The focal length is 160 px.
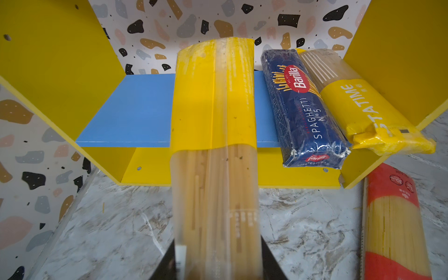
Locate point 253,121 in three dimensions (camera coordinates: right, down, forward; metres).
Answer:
(0.020, -0.014, 0.098)

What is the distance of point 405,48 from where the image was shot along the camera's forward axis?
0.673 ft

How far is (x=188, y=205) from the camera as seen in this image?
7.5 cm

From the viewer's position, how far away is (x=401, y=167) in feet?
1.142

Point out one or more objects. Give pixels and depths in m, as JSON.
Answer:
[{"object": "yellow-banded bag", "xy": [213, 109], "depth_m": 0.103}, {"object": "Barilla box", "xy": [302, 109], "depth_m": 0.204}]

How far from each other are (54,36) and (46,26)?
1.3cm

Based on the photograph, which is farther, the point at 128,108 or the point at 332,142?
the point at 128,108

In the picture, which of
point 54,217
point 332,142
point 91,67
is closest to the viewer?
point 332,142

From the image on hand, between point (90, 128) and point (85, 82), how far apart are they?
7.3 centimetres

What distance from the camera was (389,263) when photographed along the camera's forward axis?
22.4cm

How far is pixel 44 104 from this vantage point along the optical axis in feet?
0.698

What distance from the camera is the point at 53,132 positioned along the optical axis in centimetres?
36.0

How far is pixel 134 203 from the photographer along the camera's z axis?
337 millimetres

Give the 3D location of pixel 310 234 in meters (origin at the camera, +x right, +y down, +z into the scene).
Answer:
(0.160, 0.147, 0.280)

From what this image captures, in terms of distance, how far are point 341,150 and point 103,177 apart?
0.468 m

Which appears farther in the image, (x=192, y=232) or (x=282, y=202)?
(x=282, y=202)

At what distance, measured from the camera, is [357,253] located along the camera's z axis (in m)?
0.258
